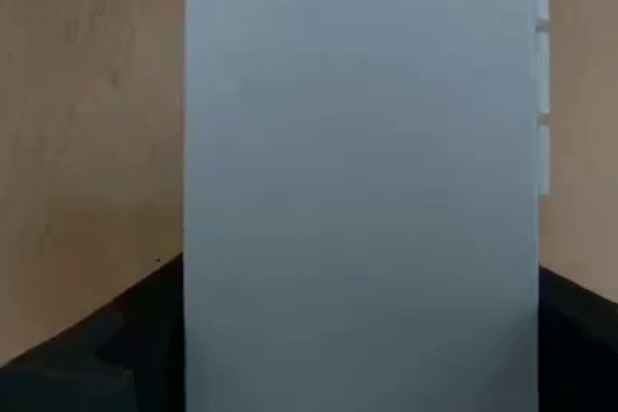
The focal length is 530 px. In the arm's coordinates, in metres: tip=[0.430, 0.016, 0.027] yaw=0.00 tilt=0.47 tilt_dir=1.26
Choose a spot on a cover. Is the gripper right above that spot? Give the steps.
Cover: at (357, 149)
Where the gripper would land: (348, 255)
Error right in the image ≈ -0.008 m
Error up in the image ≈ 0.017 m
Image right, in the arm's axes = (cos(yaw), sin(yaw)) = (cos(0.00), sin(0.00)) = (1.000, 0.000)
Image up, in the arm's axes = (-sin(yaw), cos(yaw)) = (0.000, 1.000)
Move = error right * image right + error up * image up = -0.008 * (1.000, 0.000) + 0.017 * (0.000, 1.000) = (-0.008, 0.017) m
New position = tip + move = (0.430, 0.016) + (-0.008, 0.017) = (0.422, 0.033) m
Length of the move = sqrt((-0.008)^2 + 0.017^2) = 0.019 m
Lined up (within 0.02 m)? 0.019 < 0.02, so yes
